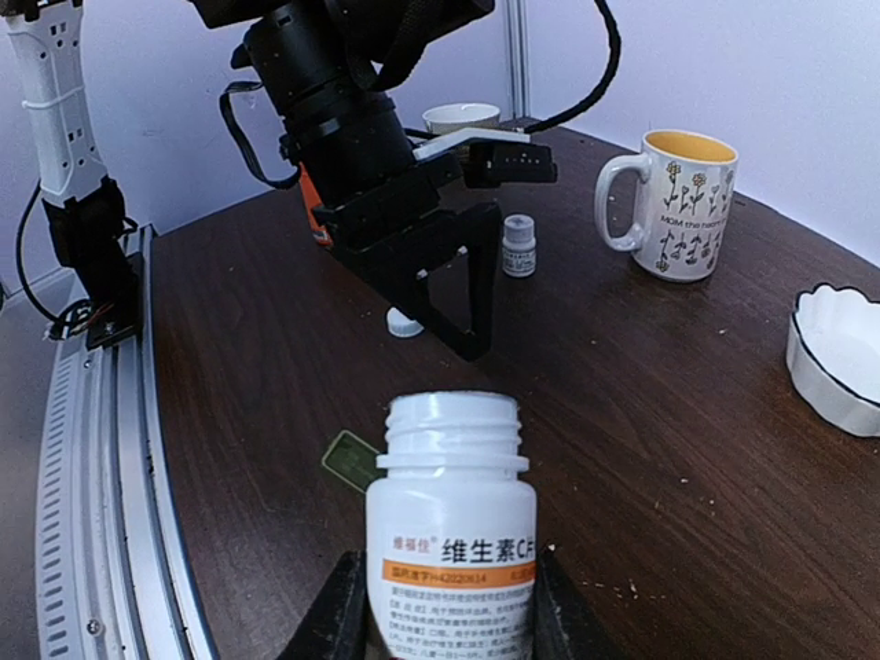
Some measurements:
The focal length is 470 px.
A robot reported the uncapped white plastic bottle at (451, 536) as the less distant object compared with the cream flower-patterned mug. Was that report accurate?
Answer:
yes
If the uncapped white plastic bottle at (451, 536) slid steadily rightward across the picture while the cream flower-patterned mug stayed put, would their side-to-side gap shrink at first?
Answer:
yes
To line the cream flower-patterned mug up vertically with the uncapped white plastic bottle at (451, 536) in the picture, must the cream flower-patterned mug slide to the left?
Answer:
yes
